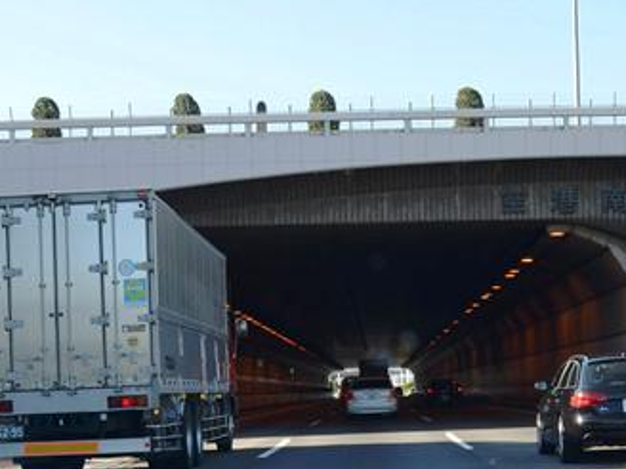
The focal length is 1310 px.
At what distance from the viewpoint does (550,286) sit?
50298 millimetres

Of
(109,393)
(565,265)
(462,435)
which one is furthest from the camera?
(565,265)

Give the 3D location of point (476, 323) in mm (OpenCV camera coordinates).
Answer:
(9622, 5234, 77230)

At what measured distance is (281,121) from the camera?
34223mm

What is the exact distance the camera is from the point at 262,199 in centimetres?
3609

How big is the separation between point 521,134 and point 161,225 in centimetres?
1815

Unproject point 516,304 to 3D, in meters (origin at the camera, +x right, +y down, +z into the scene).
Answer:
(9.35, 3.21, 60.27)

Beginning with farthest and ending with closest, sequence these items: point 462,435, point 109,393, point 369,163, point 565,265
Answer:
1. point 565,265
2. point 369,163
3. point 462,435
4. point 109,393

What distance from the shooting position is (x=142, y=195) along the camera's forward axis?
18.2 m

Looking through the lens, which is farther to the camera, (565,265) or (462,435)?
(565,265)

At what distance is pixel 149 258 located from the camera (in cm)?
1811

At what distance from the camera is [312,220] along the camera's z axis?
3616 cm

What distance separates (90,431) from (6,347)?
1.65m

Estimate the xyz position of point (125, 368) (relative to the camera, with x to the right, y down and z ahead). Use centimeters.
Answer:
(-258, 185, 1796)

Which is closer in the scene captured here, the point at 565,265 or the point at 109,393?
the point at 109,393

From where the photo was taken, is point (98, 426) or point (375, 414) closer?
point (98, 426)

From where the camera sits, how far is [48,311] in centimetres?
1813

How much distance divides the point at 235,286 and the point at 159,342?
3627cm

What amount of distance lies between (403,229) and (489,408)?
22727 millimetres

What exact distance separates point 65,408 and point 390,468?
474cm

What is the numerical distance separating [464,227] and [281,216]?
565 cm

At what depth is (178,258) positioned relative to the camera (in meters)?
20.3

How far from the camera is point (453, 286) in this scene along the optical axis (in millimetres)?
58062
